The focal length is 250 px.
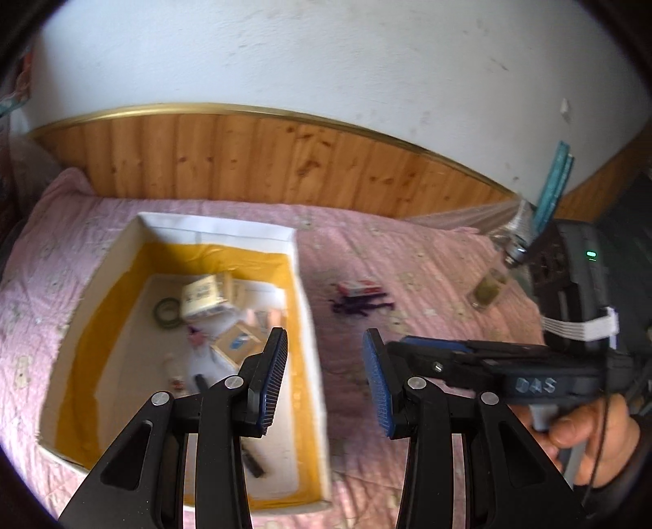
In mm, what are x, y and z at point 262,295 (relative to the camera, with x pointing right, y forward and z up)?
(-91, 373, -39)

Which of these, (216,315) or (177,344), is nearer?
(177,344)

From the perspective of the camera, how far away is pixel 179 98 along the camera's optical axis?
0.377 m

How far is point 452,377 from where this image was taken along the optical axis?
0.108m

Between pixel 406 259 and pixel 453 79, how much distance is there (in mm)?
506

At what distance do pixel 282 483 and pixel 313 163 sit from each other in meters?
0.600

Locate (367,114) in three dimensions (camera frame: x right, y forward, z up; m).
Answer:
(0.105, 0.500, 0.363)

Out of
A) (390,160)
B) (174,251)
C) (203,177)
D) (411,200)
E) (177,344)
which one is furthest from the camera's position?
(411,200)

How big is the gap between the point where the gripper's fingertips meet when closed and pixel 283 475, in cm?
19.6

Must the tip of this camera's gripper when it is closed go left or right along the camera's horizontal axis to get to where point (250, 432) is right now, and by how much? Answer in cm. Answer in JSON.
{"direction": "left", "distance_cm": 2.2}

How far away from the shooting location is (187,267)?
0.333 m

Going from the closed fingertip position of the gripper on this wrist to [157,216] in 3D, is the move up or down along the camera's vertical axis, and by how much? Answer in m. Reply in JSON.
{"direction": "up", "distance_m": 0.104}

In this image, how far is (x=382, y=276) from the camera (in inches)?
19.49

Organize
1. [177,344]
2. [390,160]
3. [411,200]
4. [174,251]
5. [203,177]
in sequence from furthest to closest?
[411,200], [390,160], [203,177], [174,251], [177,344]

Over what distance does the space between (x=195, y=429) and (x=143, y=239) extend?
322 mm

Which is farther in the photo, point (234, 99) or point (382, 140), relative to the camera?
point (382, 140)

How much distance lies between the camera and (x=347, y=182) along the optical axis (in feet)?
2.000

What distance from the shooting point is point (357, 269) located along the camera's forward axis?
0.489 metres

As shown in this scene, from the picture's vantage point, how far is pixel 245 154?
1.654 ft

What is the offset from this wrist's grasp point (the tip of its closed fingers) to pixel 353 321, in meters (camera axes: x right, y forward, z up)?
(0.048, 0.257, -0.047)

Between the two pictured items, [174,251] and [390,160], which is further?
[390,160]

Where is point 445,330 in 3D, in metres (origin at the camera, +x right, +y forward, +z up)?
(0.229, 0.419, -0.114)

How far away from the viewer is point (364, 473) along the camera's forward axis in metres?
0.213

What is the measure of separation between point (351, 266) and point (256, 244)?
22.0 cm

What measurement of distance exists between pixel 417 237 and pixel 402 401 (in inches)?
25.77

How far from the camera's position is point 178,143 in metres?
0.440
